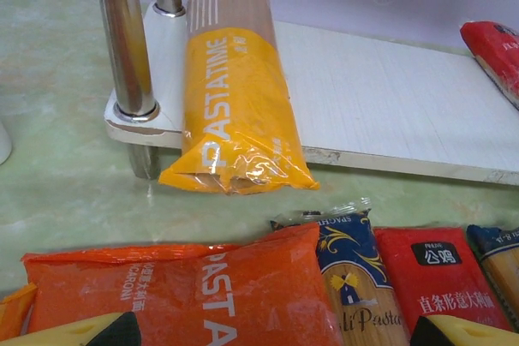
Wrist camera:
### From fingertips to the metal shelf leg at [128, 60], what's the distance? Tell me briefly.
18.1 cm in a straight line.

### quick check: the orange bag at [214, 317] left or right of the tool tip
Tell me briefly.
Left, no doubt.

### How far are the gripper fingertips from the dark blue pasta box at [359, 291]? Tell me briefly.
13.8 cm away.

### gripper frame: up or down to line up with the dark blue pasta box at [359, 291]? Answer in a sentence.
For pointing at the dark blue pasta box at [359, 291], the required vertical shift in the gripper's frame is down.

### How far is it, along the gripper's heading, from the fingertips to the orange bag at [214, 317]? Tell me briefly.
Around 4.9 cm to go.

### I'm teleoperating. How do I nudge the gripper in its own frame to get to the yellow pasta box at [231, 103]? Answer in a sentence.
The yellow pasta box at [231, 103] is 3.0 cm to the left, 2.6 cm up and 14.3 cm forward.

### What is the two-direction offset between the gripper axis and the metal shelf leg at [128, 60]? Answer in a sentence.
The sideways and vertical offset from the gripper's axis to the metal shelf leg at [128, 60] is 9.1 cm to the left and 5.1 cm up.

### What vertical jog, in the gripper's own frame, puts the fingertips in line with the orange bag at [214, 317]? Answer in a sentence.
Go 5.7 cm down.

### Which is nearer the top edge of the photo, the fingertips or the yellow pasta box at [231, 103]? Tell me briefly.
The yellow pasta box at [231, 103] is nearer the top of the photo than the fingertips.

